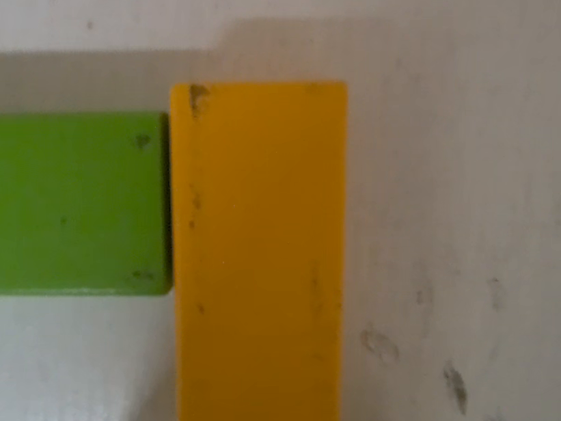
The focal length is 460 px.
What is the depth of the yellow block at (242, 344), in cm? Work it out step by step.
Actual size ~ 2.6 cm
Opposite edges: (177, 343), (340, 346)
Apparent size = sqrt((340 - 177)**2 + (346 - 343)**2) = 163 px
Distance = focal length * actual size / apparent size = 460 * 2.6 / 163 = 7.3 cm
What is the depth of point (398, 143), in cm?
8.9
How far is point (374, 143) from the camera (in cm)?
8.9
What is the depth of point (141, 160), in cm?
7.3
